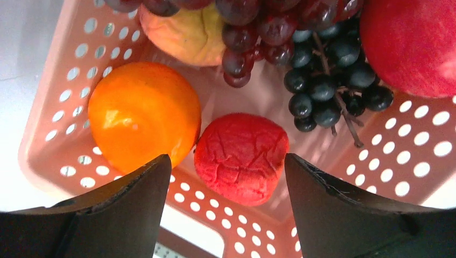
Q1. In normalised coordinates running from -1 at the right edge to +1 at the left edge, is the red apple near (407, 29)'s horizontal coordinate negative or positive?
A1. Negative

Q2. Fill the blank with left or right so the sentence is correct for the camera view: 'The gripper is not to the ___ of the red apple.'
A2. Right

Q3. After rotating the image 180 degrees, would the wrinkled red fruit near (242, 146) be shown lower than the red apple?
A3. No

